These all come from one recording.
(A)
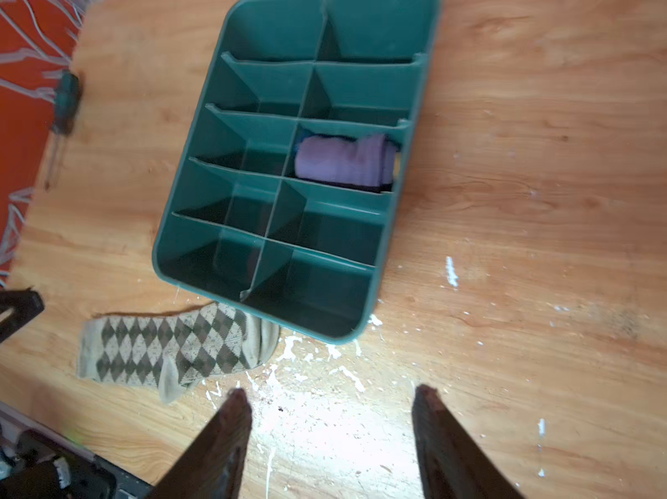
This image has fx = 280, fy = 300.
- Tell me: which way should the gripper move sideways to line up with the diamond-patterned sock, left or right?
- left
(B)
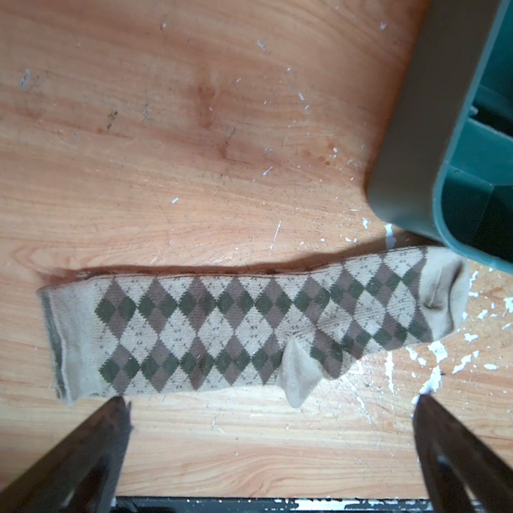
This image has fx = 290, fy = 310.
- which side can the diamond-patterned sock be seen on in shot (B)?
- left
